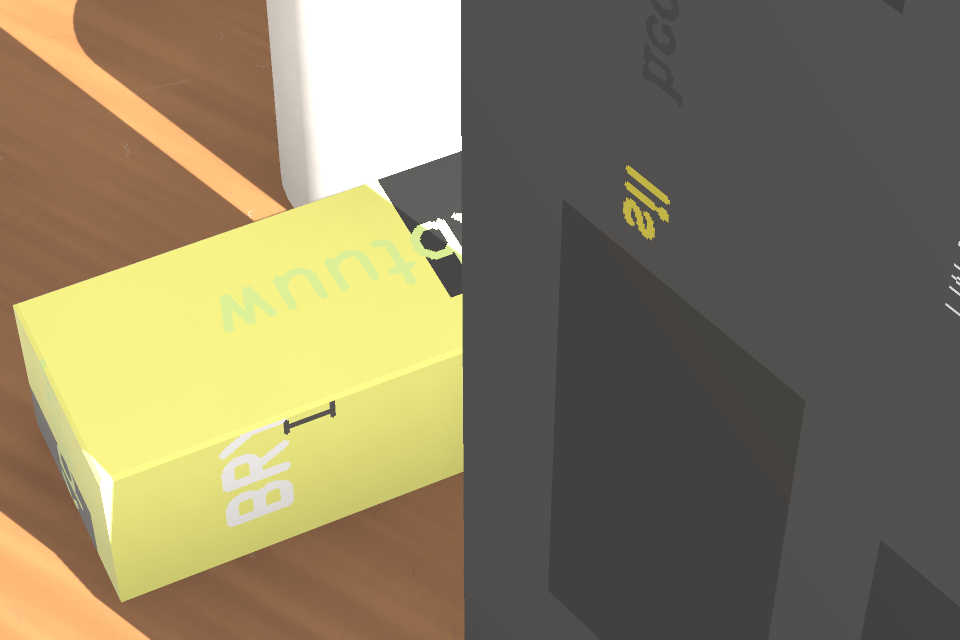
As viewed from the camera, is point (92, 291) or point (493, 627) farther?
point (92, 291)

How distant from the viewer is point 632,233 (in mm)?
347

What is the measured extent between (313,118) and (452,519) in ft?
0.289

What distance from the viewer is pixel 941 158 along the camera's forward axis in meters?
0.285

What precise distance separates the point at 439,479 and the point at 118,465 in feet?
0.239

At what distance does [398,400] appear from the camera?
488mm

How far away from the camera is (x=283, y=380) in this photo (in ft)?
1.579

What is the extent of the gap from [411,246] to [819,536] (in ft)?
0.560

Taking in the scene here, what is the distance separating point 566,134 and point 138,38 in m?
0.269

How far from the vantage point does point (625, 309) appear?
1.177ft

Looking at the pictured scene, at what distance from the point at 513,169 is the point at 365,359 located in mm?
127

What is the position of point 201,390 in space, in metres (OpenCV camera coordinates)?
(-0.052, 0.013, 0.480)

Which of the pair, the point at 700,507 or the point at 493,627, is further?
the point at 493,627

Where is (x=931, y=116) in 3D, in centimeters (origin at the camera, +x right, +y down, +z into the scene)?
(4.9, -2.2, 28.2)

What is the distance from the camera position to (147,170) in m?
0.569

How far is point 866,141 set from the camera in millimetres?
294

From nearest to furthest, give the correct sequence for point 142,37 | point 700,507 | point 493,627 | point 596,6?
1. point 596,6
2. point 700,507
3. point 493,627
4. point 142,37

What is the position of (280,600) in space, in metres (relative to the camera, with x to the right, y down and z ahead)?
(-0.038, 0.054, 0.496)

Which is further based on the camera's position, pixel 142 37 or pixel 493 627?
pixel 142 37

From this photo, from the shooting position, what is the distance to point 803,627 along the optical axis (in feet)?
1.200

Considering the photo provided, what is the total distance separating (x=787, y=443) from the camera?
0.343m

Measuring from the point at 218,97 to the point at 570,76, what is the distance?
257 millimetres

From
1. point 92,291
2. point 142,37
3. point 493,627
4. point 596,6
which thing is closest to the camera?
point 596,6
